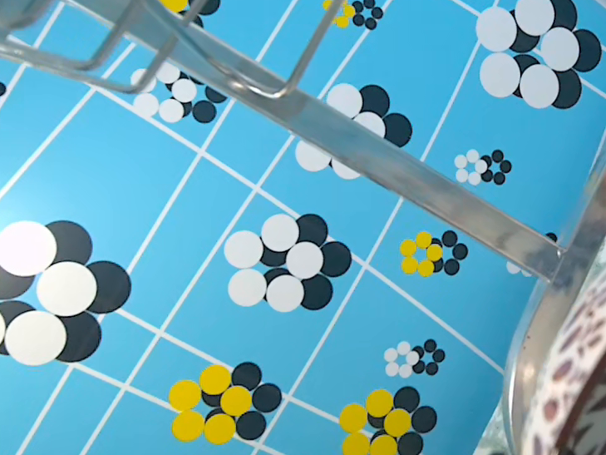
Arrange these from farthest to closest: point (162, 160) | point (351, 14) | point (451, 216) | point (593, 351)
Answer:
point (162, 160), point (351, 14), point (451, 216), point (593, 351)

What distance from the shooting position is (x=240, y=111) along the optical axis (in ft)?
2.033

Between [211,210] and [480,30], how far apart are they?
33.4 cm

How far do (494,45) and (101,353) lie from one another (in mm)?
494

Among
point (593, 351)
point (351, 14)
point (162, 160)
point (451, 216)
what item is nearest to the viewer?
point (593, 351)

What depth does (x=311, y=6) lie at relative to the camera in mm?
598

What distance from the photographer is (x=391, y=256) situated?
0.620 meters

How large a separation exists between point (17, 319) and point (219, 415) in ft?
0.664

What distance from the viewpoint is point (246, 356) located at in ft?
2.125

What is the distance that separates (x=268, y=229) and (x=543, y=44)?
0.353 metres

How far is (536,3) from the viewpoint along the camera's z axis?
0.565m

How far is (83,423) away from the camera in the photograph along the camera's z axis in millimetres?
671

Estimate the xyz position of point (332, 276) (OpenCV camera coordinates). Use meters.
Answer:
(0.037, 0.048, 0.630)

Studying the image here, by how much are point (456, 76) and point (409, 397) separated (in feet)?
1.102

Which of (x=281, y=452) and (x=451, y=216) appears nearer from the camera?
(x=451, y=216)

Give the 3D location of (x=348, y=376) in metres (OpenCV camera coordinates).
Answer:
(0.055, 0.149, 0.640)

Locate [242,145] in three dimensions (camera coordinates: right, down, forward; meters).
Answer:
(-0.054, -0.081, 0.623)

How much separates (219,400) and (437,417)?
8.99 inches

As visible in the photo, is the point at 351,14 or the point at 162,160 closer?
the point at 351,14

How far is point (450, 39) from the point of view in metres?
0.584

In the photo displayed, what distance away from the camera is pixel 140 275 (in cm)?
64.8

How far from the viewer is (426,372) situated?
629 mm
